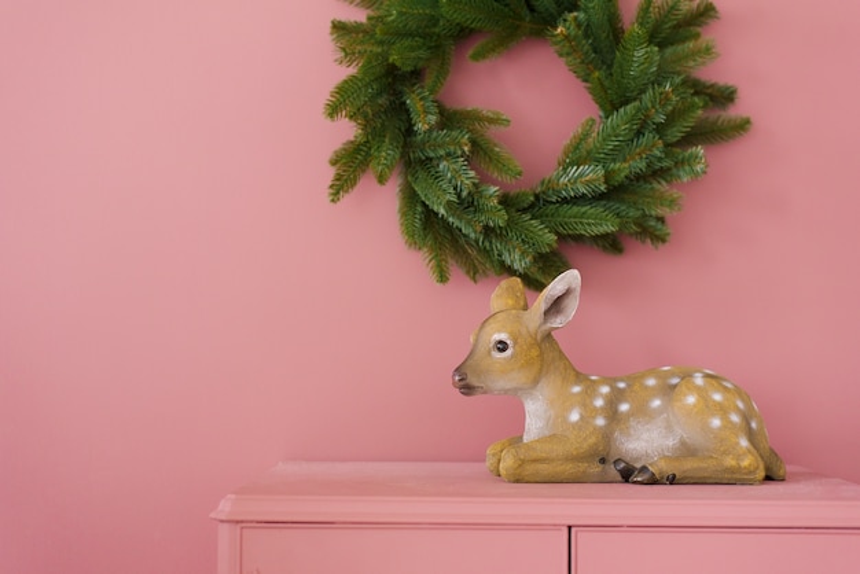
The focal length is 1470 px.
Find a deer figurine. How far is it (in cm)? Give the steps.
Position in the image: (606, 407)
Endpoints: (469, 354), (785, 475)
Size in pixels = √((785 - 469)² + (475 - 354)²) = 338 px
Physical size ≈ 36.0 cm
Distance from the camera = focal length · physical size / size in pixels = 1470 · 36.0 / 338 = 156.6 cm
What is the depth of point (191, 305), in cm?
183.5
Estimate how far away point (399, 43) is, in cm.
177.1
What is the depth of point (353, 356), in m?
1.836
